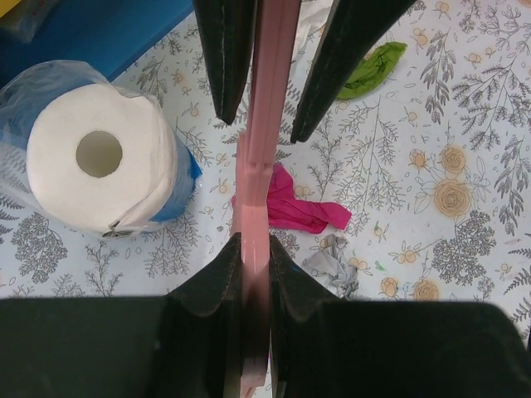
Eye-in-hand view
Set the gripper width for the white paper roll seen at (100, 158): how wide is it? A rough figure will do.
About 11 centimetres.
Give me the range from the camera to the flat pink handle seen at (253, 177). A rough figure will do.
The camera is 11 centimetres from the flat pink handle seen at (253, 177).
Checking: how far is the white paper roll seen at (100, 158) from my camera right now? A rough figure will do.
Roughly 24 centimetres.
